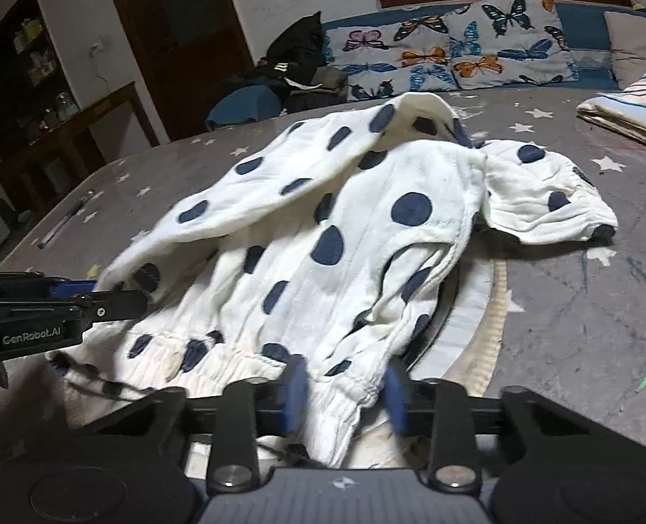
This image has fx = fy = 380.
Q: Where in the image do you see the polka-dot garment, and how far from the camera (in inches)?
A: (344, 246), 7 inches
